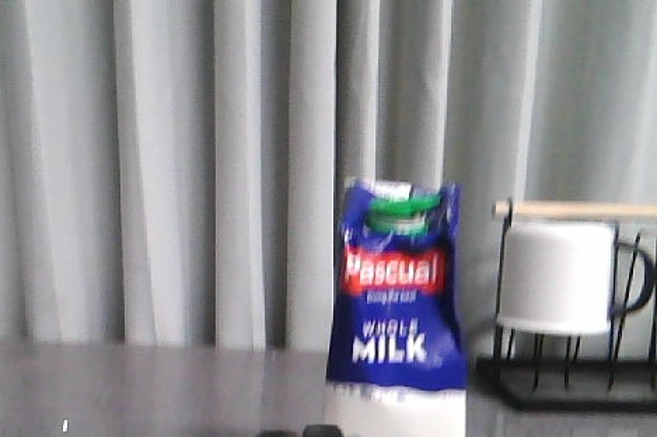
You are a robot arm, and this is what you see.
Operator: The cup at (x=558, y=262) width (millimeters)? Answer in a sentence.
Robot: The cup at (x=558, y=262) is approximately 130 millimeters in width.
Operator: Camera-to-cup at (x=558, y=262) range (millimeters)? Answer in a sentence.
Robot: From the look of it, the cup at (x=558, y=262) is 574 millimeters from the camera.
